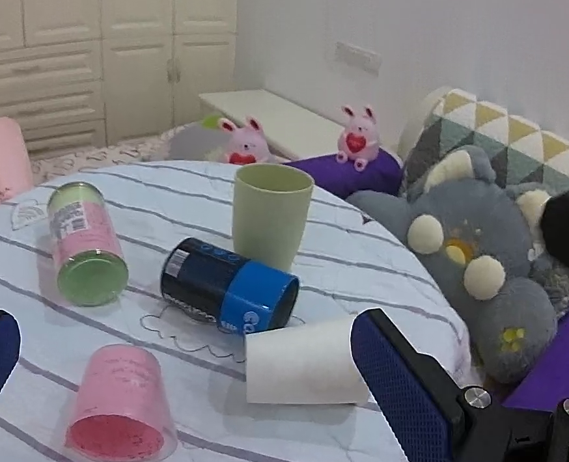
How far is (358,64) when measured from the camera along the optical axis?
1.48m

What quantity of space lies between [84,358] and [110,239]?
114mm

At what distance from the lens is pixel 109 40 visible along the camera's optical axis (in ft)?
5.64

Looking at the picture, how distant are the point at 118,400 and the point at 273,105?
1.75 metres

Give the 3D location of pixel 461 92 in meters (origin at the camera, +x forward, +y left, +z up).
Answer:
(1.083, -0.559, 0.393)

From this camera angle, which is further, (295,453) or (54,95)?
(54,95)

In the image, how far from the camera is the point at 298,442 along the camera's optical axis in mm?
263

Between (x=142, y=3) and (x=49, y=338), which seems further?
(x=142, y=3)

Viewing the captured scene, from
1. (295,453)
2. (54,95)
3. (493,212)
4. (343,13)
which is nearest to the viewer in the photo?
(295,453)

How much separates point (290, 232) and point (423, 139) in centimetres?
82.6

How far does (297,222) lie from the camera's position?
0.39m

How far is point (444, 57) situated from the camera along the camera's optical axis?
1159mm

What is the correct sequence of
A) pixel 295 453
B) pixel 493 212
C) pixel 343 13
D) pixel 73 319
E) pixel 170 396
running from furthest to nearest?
pixel 343 13 → pixel 493 212 → pixel 73 319 → pixel 170 396 → pixel 295 453

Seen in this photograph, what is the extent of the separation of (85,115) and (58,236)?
6.024ft

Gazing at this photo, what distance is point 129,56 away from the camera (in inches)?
72.02

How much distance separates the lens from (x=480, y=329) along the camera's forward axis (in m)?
0.76

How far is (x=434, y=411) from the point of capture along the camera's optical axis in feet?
0.25

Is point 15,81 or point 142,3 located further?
point 142,3

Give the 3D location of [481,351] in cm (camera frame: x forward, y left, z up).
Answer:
(74.8, -42.7, -25.1)

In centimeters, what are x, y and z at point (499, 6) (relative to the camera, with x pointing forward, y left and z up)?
(93.4, -68.9, 61.8)

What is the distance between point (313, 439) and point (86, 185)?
0.34m

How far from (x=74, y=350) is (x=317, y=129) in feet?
4.70

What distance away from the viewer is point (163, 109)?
209.8cm
